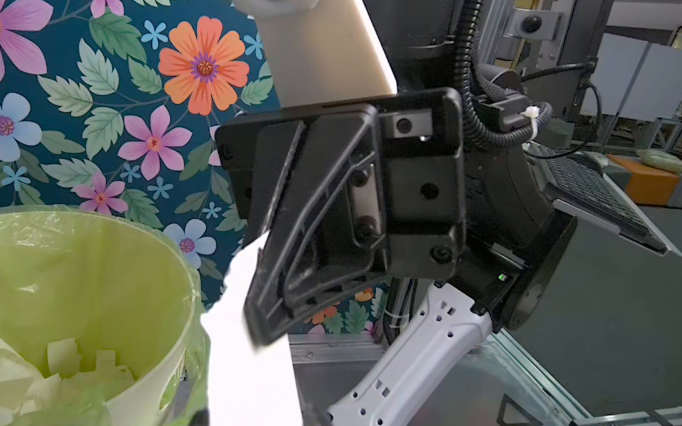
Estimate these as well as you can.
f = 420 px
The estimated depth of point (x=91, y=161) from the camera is 20.5 inches.
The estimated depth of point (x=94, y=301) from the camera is 16.7 inches.
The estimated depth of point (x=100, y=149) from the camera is 20.4 inches.
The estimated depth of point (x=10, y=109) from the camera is 17.9 inches.
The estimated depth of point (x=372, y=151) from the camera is 6.3 inches.
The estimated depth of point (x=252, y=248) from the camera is 5.0 inches.
